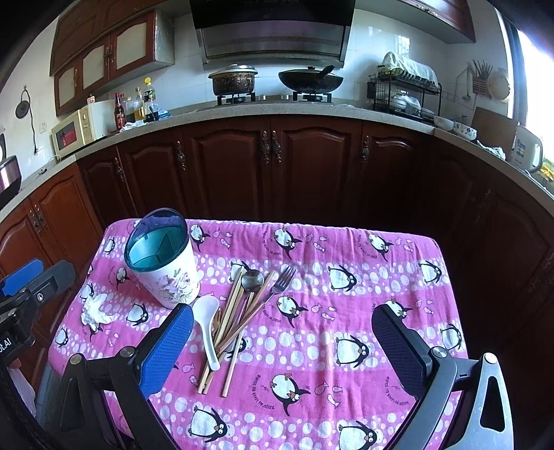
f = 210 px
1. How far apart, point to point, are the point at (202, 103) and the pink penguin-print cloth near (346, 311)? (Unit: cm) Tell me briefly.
Roughly 147.5 centimetres.
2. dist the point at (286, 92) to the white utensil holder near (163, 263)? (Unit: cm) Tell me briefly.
I'd say 133.6 centimetres.
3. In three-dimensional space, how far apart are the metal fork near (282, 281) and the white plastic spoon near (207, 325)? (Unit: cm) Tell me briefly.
Best guess: 15.7 centimetres.
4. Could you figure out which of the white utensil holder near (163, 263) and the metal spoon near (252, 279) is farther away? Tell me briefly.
That would be the metal spoon.
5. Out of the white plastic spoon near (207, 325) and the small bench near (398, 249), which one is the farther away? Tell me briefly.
That would be the small bench.
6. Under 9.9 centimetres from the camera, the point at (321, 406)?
No.
